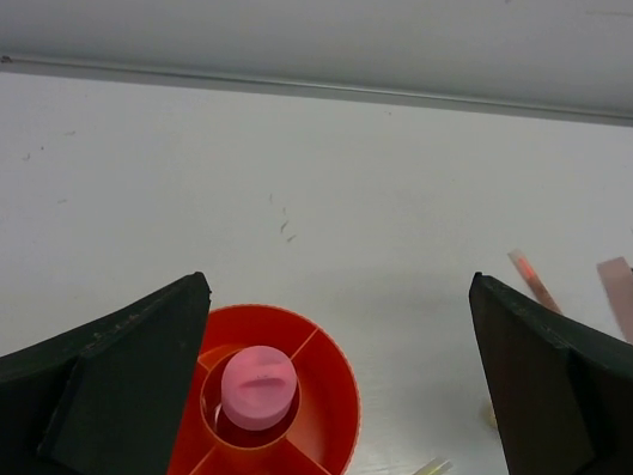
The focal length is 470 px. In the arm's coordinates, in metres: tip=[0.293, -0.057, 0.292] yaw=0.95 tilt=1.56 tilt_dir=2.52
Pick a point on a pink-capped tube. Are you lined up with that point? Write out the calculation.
Pink-capped tube: pixel (259, 379)
Where the gripper would land if lowered vertically: (279, 443)
Gap right in the image ≈ -0.018 m
Gap up in the image ≈ 0.020 m
Image right, in the arm's axes = (cos(yaw), sin(yaw)) = (cos(0.95), sin(0.95)) = (0.582, 0.813)
Image up, in the arm's axes = (-sin(yaw), cos(yaw)) = (-0.813, 0.582)
Move = gap right × image right + gap up × image up = -0.018 × (0.582, 0.813) + 0.020 × (-0.813, 0.582) = (-0.027, -0.003) m
Goal = tip + move = (0.293, -0.057) + (-0.027, -0.003) = (0.266, -0.060) m
Distance to move = √((-0.027)² + (-0.003)²) = 0.027 m
Lined up (within 0.02 m)? 0.027 ≥ 0.02, so no
